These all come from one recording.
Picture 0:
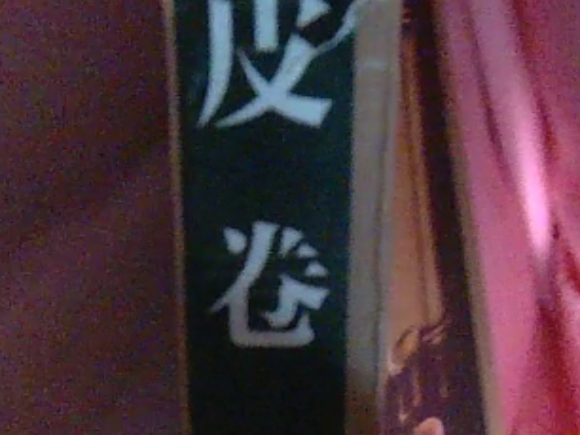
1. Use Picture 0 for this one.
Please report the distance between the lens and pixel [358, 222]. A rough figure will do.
The scene depth at pixel [358, 222] is 5 cm.
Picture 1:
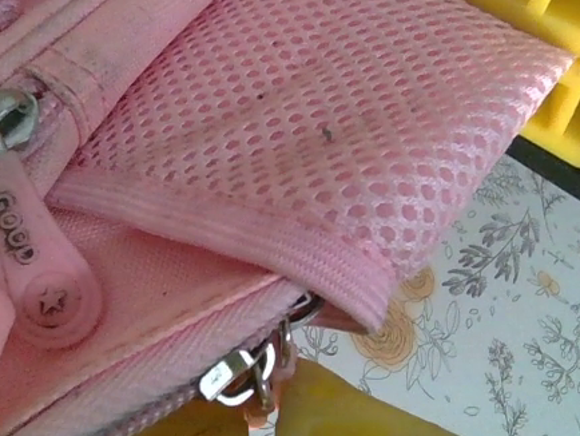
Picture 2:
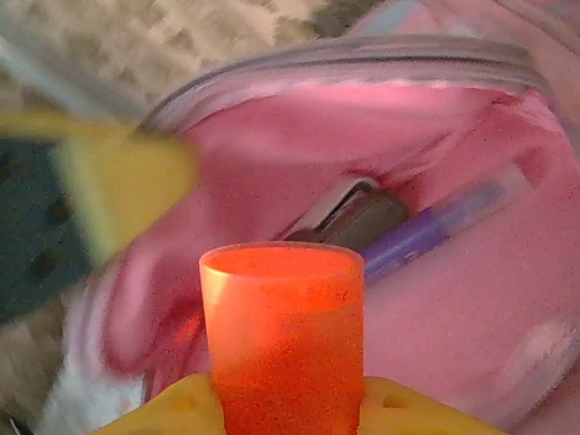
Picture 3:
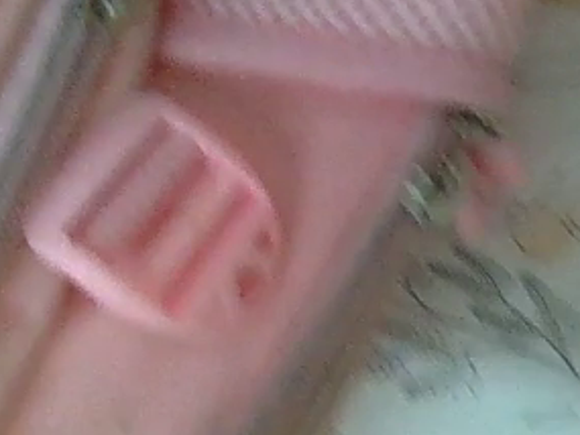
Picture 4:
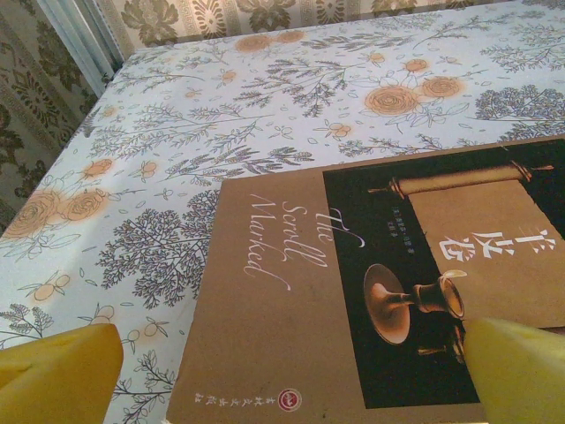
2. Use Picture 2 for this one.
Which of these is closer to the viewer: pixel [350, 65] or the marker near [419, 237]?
Of the marker near [419, 237] and pixel [350, 65], the one nearer the lens is pixel [350, 65].
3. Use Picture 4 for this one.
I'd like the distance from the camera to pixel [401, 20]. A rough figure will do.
In camera coordinates, pixel [401, 20] has a depth of 35 cm.
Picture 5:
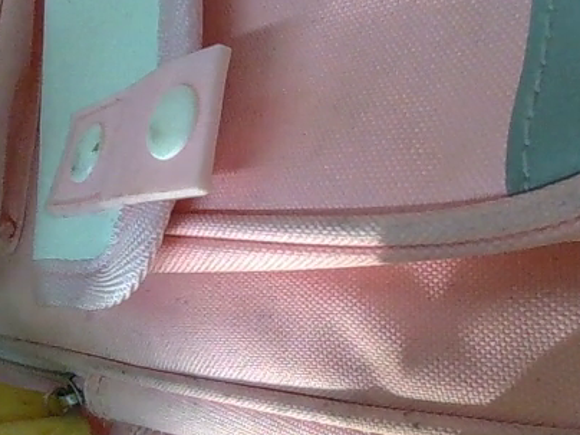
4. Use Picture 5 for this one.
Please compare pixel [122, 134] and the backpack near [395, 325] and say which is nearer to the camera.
Of pixel [122, 134] and the backpack near [395, 325], the one in front from the camera's view is the backpack near [395, 325].
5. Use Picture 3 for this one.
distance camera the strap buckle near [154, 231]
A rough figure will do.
The z-distance from the camera to the strap buckle near [154, 231] is 14 cm.
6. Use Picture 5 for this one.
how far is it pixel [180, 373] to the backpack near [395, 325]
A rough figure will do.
The distance of pixel [180, 373] from the backpack near [395, 325] is about 6 cm.
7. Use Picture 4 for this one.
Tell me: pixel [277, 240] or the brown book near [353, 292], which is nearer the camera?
Looking at pixel [277, 240] and the brown book near [353, 292], the camera sits closer to the brown book near [353, 292].
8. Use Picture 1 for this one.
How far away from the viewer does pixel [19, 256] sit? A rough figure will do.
The estimated depth of pixel [19, 256] from the camera is 7 cm.
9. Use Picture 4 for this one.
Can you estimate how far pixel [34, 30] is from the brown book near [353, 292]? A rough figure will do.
From the brown book near [353, 292] to pixel [34, 30] it is 43 cm.
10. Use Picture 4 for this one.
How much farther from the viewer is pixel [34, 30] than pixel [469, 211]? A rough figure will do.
Seen from the camera, pixel [34, 30] lies further off than pixel [469, 211] by about 19 cm.
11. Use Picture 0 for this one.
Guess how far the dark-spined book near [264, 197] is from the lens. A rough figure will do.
The dark-spined book near [264, 197] is at a depth of 5 cm.
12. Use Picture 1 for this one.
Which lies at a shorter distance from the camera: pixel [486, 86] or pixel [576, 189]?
Between pixel [486, 86] and pixel [576, 189], the one closer to the camera is pixel [486, 86].
